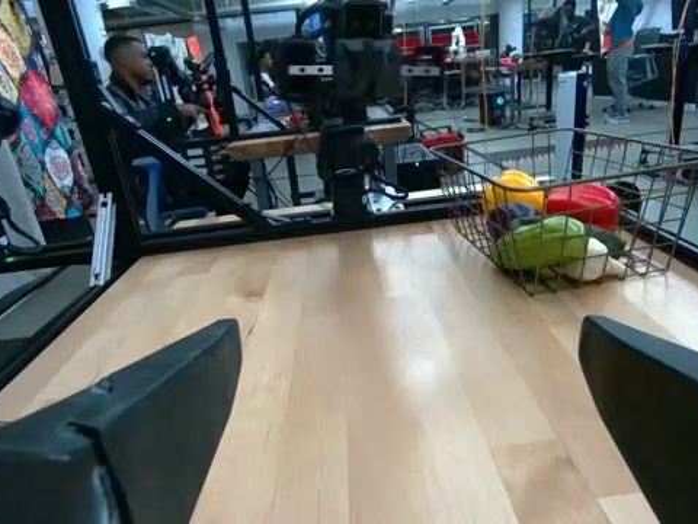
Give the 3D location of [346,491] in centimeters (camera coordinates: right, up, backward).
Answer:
(-0.1, -14.0, -28.9)

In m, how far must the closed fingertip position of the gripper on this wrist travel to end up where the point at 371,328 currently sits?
0.376

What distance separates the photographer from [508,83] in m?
4.370

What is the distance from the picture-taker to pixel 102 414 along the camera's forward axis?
65mm

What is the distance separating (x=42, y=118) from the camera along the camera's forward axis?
3.068m

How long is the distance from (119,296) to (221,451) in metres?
0.409

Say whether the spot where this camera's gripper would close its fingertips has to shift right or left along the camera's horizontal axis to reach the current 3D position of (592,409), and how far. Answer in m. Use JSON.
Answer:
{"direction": "right", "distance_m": 0.159}

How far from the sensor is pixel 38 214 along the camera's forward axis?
3.019 m

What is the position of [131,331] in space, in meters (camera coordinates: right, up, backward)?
(-0.251, -0.080, -0.553)

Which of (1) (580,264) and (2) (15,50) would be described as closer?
(1) (580,264)

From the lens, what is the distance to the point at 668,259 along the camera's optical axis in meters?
0.531

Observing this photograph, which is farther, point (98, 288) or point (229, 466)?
point (98, 288)

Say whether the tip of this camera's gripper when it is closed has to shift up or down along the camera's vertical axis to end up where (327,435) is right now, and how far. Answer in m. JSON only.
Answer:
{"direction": "down", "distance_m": 0.104}

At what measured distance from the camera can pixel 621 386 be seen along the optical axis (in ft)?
0.295

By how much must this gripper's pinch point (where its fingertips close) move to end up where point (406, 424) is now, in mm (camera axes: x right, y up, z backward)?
(28, -99, -234)

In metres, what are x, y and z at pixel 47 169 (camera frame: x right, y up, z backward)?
(-1.945, 0.596, -3.091)

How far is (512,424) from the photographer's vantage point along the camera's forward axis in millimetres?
329

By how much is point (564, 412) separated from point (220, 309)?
396mm

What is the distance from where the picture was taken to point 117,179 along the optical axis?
78.2 cm

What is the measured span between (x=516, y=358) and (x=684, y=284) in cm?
22.8

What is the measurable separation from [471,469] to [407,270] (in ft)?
1.093

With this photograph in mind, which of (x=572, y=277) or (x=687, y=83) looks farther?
(x=687, y=83)

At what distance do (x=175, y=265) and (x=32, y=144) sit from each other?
2.899 m

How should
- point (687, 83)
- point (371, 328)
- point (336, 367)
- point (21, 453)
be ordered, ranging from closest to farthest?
point (21, 453) → point (336, 367) → point (371, 328) → point (687, 83)

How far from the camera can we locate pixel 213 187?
2.597ft

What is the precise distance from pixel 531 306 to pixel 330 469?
0.913 feet

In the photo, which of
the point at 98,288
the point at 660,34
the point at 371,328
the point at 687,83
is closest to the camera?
the point at 371,328
